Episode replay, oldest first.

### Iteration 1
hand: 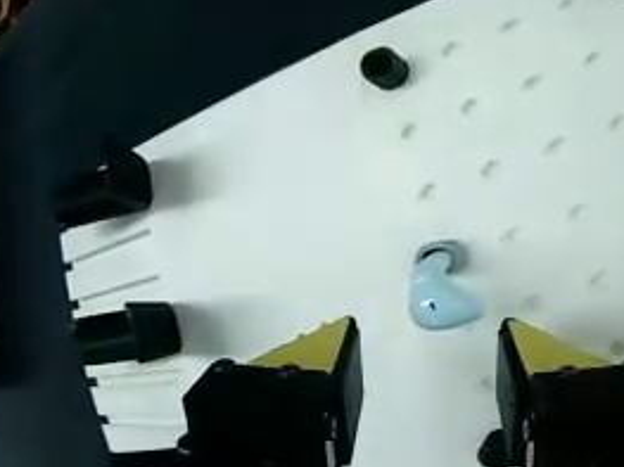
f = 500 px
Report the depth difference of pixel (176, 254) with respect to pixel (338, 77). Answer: The front-to-back separation from pixel (338, 77) back to pixel (176, 254) is 1.5 inches.
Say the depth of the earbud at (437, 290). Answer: The picture puts the earbud at (437, 290) at a depth of 4.4 inches.

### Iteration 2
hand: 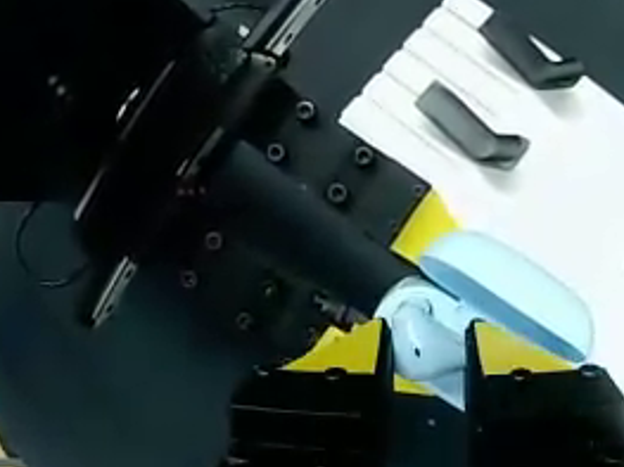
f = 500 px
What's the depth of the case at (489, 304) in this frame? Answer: The case at (489, 304) is at a depth of 4.3 inches.

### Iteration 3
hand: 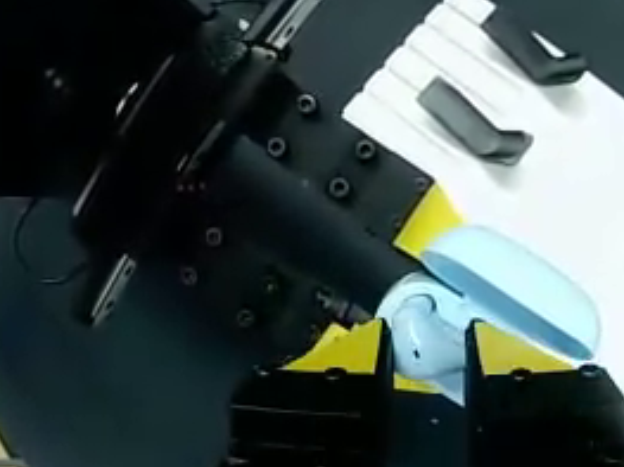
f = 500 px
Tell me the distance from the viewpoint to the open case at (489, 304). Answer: From the viewpoint of this photo, the open case at (489, 304) is 4.2 inches away.
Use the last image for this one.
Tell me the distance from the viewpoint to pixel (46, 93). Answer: The camera sees pixel (46, 93) at a depth of 3.9 inches.
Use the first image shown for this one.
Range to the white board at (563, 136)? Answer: The white board at (563, 136) is at a depth of 4.9 inches.
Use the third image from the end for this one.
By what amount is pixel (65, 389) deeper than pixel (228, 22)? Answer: The depth offset of pixel (65, 389) relative to pixel (228, 22) is 2.9 inches.
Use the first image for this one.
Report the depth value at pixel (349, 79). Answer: Seen from the camera, pixel (349, 79) lies at a depth of 6.3 inches.
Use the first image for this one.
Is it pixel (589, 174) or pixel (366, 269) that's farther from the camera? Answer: Comparing pixel (366, 269) and pixel (589, 174), the more distant object is pixel (366, 269).
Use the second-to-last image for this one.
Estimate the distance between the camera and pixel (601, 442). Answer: The camera sees pixel (601, 442) at a depth of 2.6 inches.
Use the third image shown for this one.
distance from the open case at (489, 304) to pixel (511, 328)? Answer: The distance of the open case at (489, 304) from pixel (511, 328) is about 0.4 inches.
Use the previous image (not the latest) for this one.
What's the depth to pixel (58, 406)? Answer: The scene depth at pixel (58, 406) is 14.0 inches.
